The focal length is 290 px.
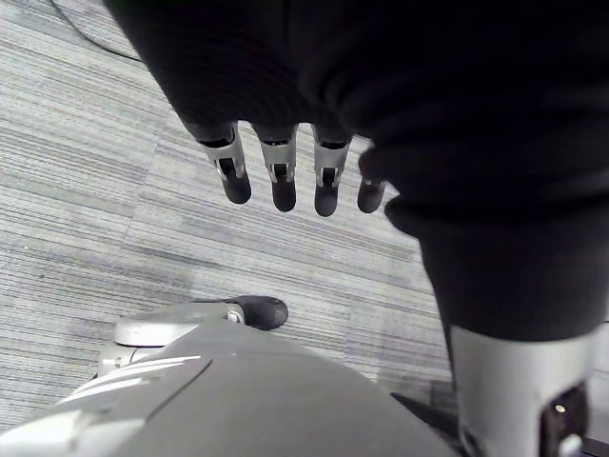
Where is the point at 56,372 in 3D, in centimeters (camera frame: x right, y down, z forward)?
(-40.7, 20.2, 43.9)

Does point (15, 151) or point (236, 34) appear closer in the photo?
point (236, 34)

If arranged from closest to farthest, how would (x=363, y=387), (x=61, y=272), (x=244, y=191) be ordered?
1. (x=363, y=387)
2. (x=244, y=191)
3. (x=61, y=272)

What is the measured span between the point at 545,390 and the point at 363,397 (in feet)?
0.192

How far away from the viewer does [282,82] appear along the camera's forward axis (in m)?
0.090

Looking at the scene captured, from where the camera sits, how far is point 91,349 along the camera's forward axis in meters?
0.458

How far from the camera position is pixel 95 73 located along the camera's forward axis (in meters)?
0.527

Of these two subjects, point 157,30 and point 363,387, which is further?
point 363,387

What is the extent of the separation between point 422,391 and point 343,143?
0.641 metres

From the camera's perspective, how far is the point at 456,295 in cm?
6.9

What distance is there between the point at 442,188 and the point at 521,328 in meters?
0.035

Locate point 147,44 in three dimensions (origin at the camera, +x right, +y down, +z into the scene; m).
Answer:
(-0.049, -0.056, 0.080)

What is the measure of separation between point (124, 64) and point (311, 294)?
1.912ft

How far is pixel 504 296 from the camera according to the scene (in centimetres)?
6.0

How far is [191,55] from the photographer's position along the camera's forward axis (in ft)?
0.268

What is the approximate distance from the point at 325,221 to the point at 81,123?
48.9cm

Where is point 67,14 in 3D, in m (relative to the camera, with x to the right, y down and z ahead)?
(-0.483, -0.437, 0.527)

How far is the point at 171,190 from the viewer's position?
533 millimetres

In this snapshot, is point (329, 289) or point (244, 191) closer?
point (244, 191)

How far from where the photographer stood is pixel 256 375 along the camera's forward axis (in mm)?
119

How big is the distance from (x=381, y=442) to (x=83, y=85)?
714 millimetres

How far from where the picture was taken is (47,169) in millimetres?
476

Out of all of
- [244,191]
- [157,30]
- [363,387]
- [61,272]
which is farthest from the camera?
[61,272]
